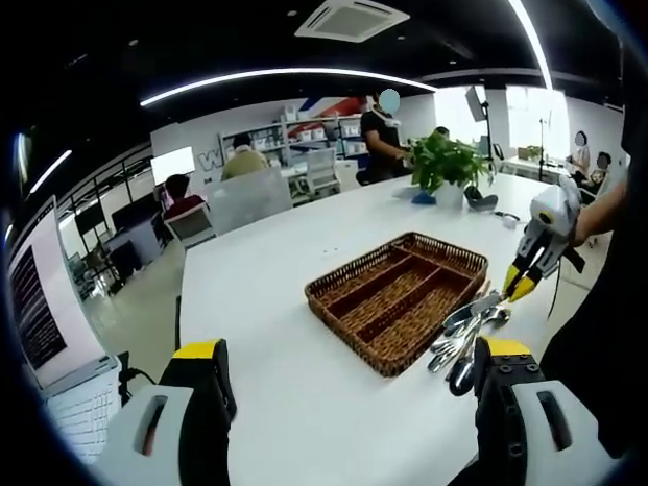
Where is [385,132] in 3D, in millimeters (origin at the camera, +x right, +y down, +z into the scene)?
(462, -862, 1520)

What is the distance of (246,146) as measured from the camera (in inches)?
83.88

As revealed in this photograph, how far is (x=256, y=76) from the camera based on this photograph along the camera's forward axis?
11.476ft

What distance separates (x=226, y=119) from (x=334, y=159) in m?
3.460

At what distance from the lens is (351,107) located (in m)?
5.373

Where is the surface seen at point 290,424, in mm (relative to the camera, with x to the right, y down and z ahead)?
(-55, 255, 231)

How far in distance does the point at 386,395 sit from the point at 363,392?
0.113 feet

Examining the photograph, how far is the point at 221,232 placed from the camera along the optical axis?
1098mm

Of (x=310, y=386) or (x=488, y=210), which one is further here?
(x=488, y=210)

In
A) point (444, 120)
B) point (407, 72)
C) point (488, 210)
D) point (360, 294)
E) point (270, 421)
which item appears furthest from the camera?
point (444, 120)

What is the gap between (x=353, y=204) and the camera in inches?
42.52

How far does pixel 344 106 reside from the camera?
208.62 inches

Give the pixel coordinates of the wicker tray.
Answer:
[398, 299]

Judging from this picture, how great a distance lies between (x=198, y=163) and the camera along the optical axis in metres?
4.469

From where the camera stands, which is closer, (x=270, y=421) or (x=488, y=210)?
(x=270, y=421)

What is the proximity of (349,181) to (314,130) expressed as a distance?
2.798m

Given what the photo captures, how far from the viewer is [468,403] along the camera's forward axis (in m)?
0.195

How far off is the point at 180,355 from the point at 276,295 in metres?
0.457
